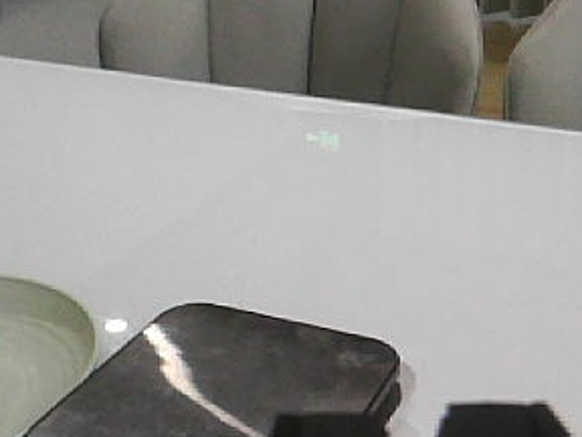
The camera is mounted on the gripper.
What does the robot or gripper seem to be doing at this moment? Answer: It seems to be hovering over a tabletop with nothing visibly held, though the exact task isn't clear.
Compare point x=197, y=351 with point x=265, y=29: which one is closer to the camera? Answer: point x=197, y=351
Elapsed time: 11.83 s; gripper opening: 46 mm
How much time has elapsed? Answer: 11.83 s
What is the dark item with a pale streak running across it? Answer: It is a flat, marble-patterned slab or board with rounded corners.
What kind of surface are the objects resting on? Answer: They are resting on a smooth, glossy white tabletop.
